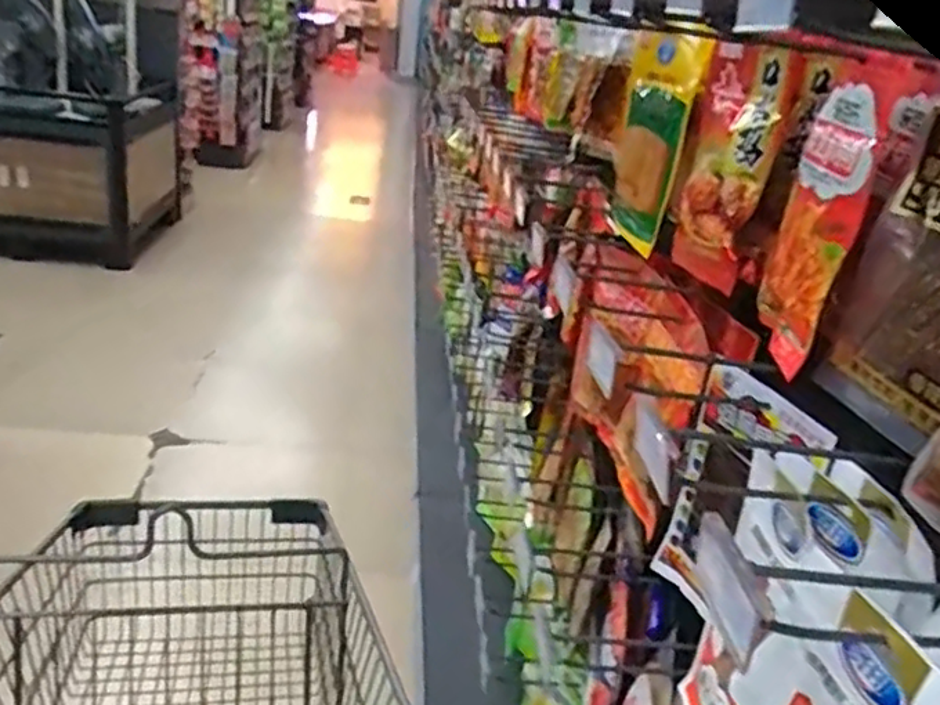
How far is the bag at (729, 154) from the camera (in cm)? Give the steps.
Edges: (763, 45), (696, 279)
Real size ≈ 24.7 cm
Size in the image = √((763 - 696)² + (279 - 45)²) = 243 px
Focal length ≈ 800 px
Depth = focal length × real size / size in the image = 800 × 24.7 / 243 = 81.3 cm
